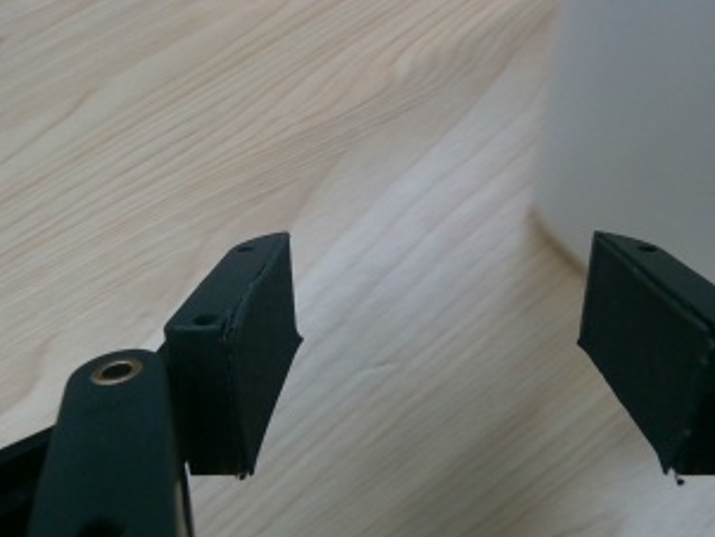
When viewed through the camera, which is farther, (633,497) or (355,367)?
(355,367)

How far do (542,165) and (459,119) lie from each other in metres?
0.034

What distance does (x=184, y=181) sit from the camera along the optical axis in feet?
0.606

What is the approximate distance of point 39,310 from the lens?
0.553ft

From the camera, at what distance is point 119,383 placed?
7.0 centimetres

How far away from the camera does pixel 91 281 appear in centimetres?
17.1

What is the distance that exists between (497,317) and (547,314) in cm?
1.4

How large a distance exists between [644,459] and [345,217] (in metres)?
0.108

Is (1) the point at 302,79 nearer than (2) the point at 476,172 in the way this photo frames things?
No

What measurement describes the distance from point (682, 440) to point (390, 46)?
177mm

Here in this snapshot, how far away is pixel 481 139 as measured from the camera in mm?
175

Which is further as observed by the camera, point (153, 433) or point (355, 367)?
point (355, 367)

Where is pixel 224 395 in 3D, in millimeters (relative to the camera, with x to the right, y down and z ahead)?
(-19, 18, 76)

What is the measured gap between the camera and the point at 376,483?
129 millimetres

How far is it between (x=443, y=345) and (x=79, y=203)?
0.446ft

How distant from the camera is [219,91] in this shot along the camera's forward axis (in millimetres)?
204

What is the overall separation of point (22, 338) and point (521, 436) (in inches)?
5.87

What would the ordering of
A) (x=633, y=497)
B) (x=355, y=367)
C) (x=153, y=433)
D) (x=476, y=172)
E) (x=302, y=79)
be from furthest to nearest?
(x=302, y=79) > (x=476, y=172) > (x=355, y=367) > (x=633, y=497) > (x=153, y=433)

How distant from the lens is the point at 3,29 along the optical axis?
24.3cm

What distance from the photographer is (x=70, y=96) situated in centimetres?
21.5

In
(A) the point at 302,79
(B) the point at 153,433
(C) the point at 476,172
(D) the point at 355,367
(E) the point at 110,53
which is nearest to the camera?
(B) the point at 153,433

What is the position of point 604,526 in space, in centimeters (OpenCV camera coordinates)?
(5.8, 6.0, 11.6)

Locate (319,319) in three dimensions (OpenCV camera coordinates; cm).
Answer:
(-1.1, 1.5, 15.2)
